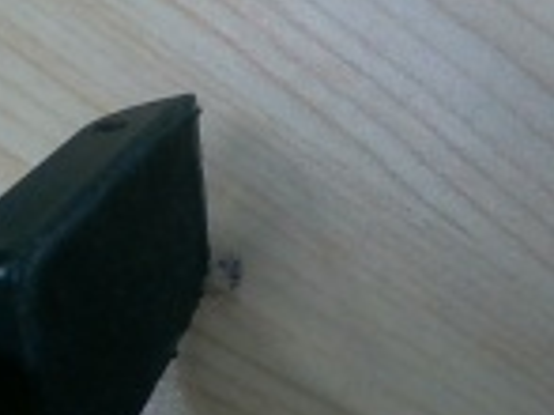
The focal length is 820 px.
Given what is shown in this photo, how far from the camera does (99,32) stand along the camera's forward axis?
0.12m

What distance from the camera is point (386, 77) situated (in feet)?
0.37

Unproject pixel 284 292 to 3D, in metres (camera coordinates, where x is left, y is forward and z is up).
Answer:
(-0.001, 0.105, -0.010)

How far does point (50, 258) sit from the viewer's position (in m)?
0.07

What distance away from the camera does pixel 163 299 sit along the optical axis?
0.280ft

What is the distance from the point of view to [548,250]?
3.91 inches

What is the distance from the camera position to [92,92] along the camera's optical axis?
121 mm

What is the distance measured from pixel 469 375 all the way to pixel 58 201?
0.05 m

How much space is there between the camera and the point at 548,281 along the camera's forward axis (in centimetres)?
9.8

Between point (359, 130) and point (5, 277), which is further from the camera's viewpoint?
point (359, 130)

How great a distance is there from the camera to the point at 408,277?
102mm

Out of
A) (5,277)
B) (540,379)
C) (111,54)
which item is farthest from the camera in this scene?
(111,54)

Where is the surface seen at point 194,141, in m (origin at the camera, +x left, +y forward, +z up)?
(0.008, 0.091, 0.007)

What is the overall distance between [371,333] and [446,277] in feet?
0.04

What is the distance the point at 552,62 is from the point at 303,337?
0.05 meters

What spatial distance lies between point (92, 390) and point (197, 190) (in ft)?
0.08

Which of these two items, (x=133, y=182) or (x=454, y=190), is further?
(x=454, y=190)

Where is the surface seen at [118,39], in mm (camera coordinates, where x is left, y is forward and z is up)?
(22, 123, 24)

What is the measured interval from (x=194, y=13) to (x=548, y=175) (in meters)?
0.06

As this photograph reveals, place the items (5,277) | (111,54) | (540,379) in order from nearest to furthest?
1. (5,277)
2. (540,379)
3. (111,54)

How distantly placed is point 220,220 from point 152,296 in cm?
2.8

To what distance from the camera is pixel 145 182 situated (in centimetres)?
8.0
